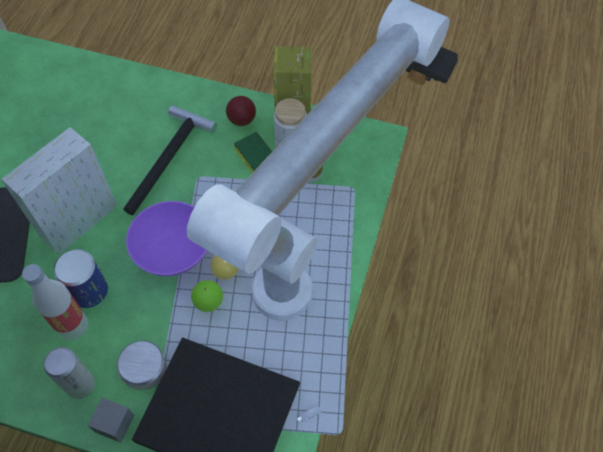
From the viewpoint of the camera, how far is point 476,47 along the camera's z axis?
2.83 metres

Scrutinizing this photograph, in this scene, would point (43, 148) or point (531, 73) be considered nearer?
point (43, 148)

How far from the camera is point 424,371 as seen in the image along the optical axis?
2.16 meters

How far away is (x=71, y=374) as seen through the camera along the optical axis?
1148mm

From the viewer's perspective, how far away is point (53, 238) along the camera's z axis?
1.34 meters

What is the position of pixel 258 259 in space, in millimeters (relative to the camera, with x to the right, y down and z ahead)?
(-58, 46, 946)

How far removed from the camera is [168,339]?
130.3cm

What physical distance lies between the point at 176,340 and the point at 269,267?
27.4 centimetres

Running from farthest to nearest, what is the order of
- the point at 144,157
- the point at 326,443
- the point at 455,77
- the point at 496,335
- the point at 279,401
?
the point at 455,77, the point at 496,335, the point at 326,443, the point at 144,157, the point at 279,401

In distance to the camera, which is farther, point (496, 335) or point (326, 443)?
point (496, 335)

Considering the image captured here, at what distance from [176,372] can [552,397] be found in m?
1.35

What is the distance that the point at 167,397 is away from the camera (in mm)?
1226

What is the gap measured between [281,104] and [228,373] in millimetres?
542

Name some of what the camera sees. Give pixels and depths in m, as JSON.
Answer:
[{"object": "can", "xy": [141, 364], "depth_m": 1.242}, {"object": "bowl", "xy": [163, 239], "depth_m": 1.403}]

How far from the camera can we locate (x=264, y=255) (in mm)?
960

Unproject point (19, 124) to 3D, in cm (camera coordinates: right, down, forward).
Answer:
(-63.1, -22.7, 155.3)

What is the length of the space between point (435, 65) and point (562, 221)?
132.8 centimetres

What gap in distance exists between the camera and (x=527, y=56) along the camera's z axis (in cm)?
280.9
